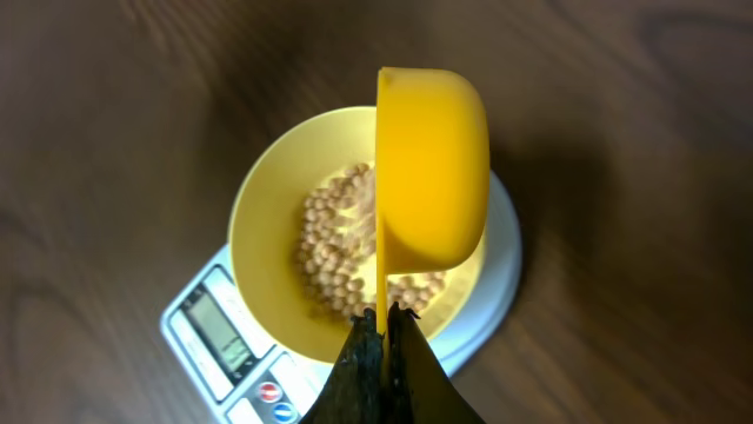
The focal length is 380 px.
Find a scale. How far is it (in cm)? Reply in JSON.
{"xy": [260, 383], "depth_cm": 22.5}
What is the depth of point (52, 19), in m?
0.39
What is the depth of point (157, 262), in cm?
28.5
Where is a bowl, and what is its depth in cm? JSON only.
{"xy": [327, 143], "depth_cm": 20.4}
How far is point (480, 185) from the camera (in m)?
0.10
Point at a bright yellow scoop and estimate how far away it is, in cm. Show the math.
Position in the image: (432, 134)
Edge pixels: (377, 200), (486, 200)
Span in pixels = 486 - 377 = 109 px
Real span ≈ 2.8 cm
Depth = focal length * real span / span in pixels = 380 * 2.8 / 109 = 9.8 cm
